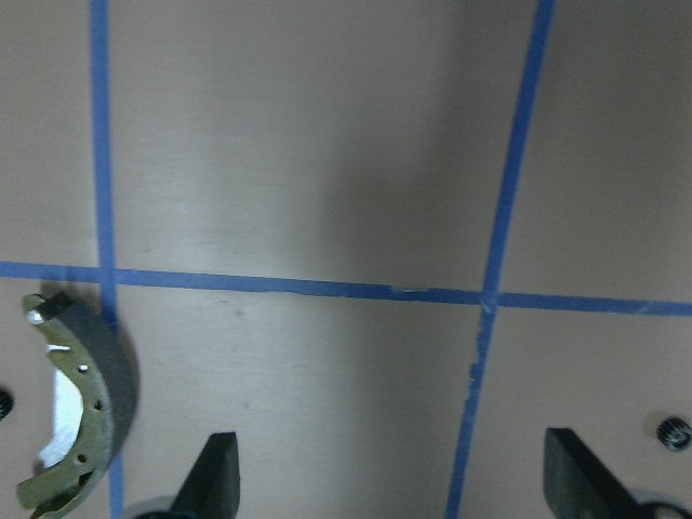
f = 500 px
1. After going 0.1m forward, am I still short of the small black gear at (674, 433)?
Yes.
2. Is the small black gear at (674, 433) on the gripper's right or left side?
Right.
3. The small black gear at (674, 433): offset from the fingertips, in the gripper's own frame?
0.215m right, then 0.084m down, then 0.184m forward.
